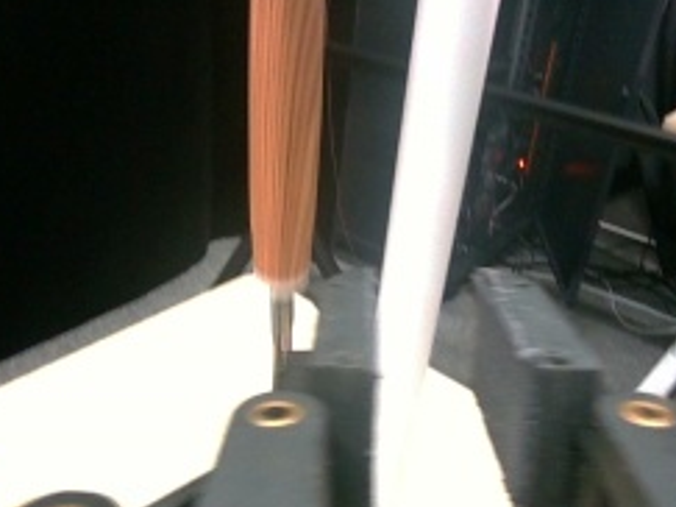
the spot at column 73, row 232 z-depth: 4.5 ft
viewer distance to the spot at column 40, row 1: 3.9 ft
lens-to-spot at column 173, row 299 distance: 5.2 ft
range the spot at column 73, row 232 to the spot at column 173, row 299: 1.0 ft
the spot at column 51, row 182 depth (from camera): 4.3 ft
the spot at column 34, row 71 camera range: 4.0 ft
spatial distance the spot at column 51, row 182 to the spot at column 40, row 1: 1.1 ft
the spot at column 34, row 71 ↔ the spot at column 415, row 135 distance: 4.1 ft
